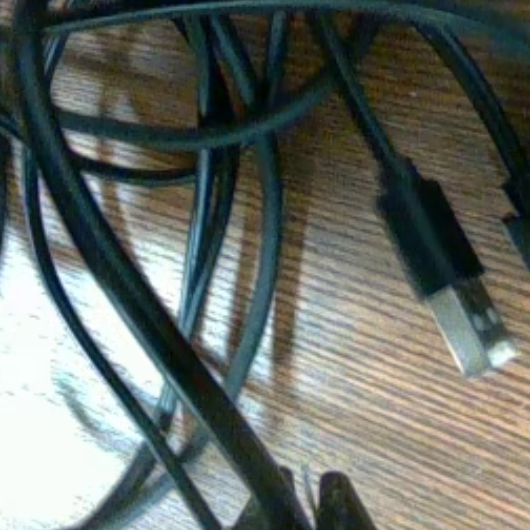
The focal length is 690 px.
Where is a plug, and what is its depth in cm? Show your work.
Position in the image: (442, 268)
Endpoints: (391, 171), (495, 366)
Size in the image = √((495 − 391)² + (366 − 171)²) = 221 px
Actual size ≈ 3.4 cm
Distance from the camera = focal length × actual size ÷ size in the image = 690 × 3.4 ÷ 221 = 10.6 cm
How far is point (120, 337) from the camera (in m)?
0.163
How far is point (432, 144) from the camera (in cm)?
11.6
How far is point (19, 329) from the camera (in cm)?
18.2
